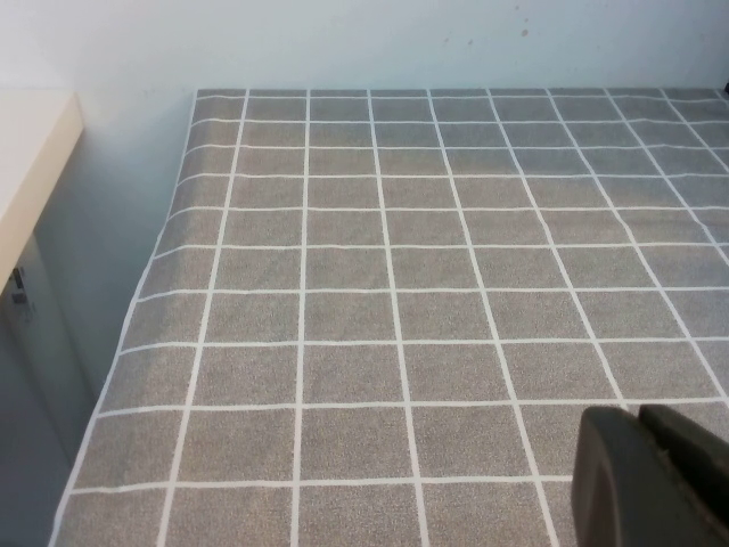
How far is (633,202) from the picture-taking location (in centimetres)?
46.0

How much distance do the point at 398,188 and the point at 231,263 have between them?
13.4 cm

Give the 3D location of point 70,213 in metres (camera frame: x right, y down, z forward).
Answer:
(-0.275, -0.065, 0.658)

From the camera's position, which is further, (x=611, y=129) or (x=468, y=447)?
(x=611, y=129)

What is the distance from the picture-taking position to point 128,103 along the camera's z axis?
590 millimetres

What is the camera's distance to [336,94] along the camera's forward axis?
586 mm

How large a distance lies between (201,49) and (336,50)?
0.110m

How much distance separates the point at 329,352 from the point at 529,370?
3.88 inches

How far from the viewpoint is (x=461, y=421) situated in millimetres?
312

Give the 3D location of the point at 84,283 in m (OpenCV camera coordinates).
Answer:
(-0.284, 0.001, 0.713)

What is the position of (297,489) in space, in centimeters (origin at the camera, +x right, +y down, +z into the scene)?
(-2.6, 8.5, 28.4)

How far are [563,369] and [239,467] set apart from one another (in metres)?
0.161

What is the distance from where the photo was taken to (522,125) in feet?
1.789

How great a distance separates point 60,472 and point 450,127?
0.614 m

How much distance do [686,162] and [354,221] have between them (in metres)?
0.253

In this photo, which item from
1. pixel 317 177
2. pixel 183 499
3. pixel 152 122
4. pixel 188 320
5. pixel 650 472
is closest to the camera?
pixel 650 472

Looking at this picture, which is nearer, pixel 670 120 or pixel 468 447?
pixel 468 447

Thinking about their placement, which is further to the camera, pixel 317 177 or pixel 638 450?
pixel 317 177

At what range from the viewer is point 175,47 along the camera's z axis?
56.1cm

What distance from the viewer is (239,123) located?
1.769ft

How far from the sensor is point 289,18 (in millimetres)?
552

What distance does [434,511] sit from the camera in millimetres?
276

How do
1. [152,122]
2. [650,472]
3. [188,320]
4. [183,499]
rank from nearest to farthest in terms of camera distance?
[650,472]
[183,499]
[188,320]
[152,122]
